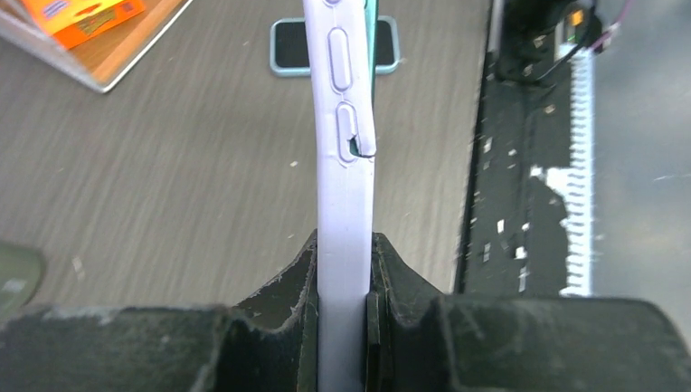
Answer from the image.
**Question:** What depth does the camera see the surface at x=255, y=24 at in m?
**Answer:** 0.492 metres

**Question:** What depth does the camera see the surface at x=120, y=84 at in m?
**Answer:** 0.465 metres

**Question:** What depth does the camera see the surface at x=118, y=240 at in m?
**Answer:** 0.408 metres

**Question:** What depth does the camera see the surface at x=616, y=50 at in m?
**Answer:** 0.481 metres

